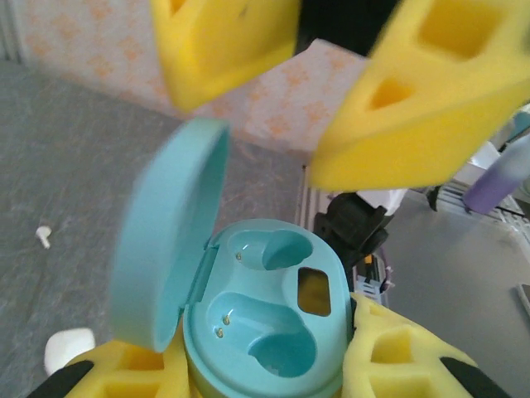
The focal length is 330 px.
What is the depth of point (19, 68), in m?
0.70
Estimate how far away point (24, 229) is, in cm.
43.5
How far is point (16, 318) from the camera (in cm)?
35.8
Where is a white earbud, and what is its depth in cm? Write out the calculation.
Position in the image: (43, 236)
Opposite edges: (43, 225), (43, 246)
Apparent span = 246 - 225 = 21 px
Actual span: about 2.8 cm
Distance = focal length * actual span / apparent span = 330 * 2.8 / 21 = 44.0 cm
